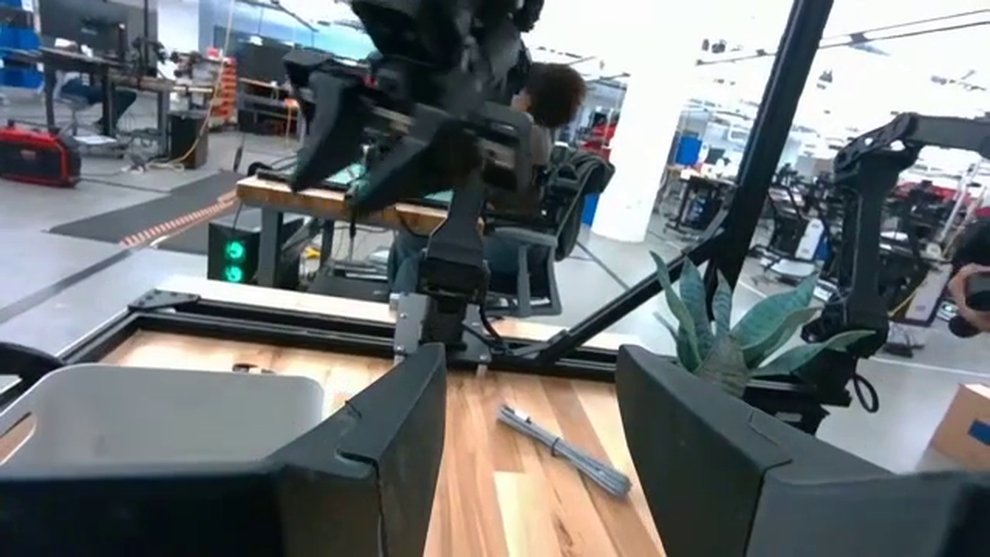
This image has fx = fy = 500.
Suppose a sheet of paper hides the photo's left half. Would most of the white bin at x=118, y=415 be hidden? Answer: yes
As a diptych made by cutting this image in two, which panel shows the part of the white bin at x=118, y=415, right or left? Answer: left
